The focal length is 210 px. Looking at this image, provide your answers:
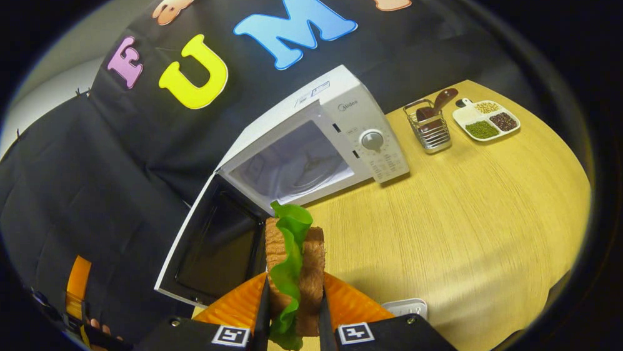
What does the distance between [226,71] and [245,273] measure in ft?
2.398

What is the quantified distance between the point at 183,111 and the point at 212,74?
0.772ft

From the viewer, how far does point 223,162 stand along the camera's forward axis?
46.0 centimetres

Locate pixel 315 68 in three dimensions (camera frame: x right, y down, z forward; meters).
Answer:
(0.024, -0.410, 0.589)

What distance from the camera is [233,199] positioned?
0.459 meters

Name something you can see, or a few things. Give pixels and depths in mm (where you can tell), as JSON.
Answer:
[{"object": "open microwave", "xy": [321, 142]}, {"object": "sandwich", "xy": [295, 268], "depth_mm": 105}]

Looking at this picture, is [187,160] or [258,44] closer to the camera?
[258,44]

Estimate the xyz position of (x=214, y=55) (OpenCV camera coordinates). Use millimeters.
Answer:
(-335, -513, 548)

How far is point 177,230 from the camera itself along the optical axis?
97.5 centimetres

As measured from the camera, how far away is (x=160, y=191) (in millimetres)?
856

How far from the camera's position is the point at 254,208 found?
515 millimetres

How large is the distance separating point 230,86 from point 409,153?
64.6cm

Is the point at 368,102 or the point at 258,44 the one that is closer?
the point at 368,102

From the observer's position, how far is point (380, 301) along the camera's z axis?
244 millimetres

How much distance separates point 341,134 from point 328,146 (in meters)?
0.215

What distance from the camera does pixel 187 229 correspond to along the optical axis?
0.988 ft

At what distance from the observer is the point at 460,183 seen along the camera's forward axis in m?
0.306

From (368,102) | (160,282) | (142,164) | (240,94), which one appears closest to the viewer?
(160,282)
